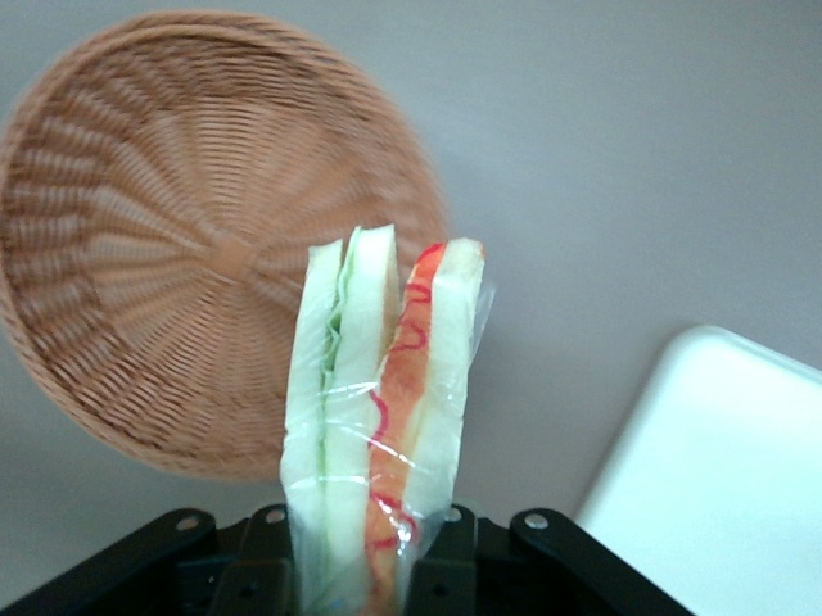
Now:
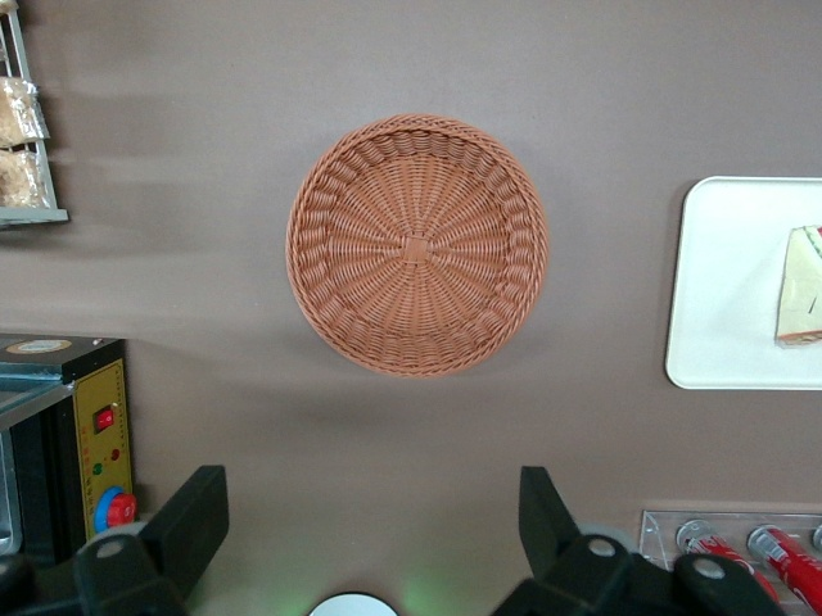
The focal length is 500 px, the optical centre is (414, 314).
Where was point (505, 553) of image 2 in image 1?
out of view
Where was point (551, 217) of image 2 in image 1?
hidden
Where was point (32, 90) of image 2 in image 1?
out of view
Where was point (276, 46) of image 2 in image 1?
out of view
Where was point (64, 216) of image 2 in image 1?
out of view
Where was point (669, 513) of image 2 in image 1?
out of view
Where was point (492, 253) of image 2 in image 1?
hidden
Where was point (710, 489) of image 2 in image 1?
out of view
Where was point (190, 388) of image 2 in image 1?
out of view
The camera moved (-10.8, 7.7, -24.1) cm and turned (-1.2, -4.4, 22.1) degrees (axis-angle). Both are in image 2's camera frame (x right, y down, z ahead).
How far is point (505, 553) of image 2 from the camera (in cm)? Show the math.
Match in image 1: out of view, so can't triangulate
Estimated depth ≈ 69.4 cm
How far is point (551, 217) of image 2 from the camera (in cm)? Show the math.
Match in image 1: hidden, so can't triangulate
Estimated depth ≈ 60.5 cm
